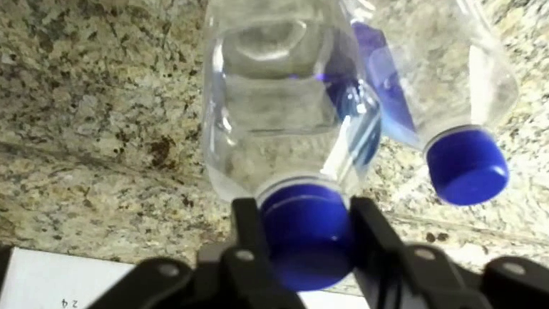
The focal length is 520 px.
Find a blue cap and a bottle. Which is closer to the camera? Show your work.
Blue cap: at (467, 165), depth ~ 21.7 cm
Bottle: at (289, 100), depth ~ 18.9 cm
Depths: 18.9 < 21.7
Closer to the camera: bottle
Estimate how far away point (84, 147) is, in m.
0.374
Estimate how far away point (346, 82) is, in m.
0.187
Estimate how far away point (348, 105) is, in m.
0.184
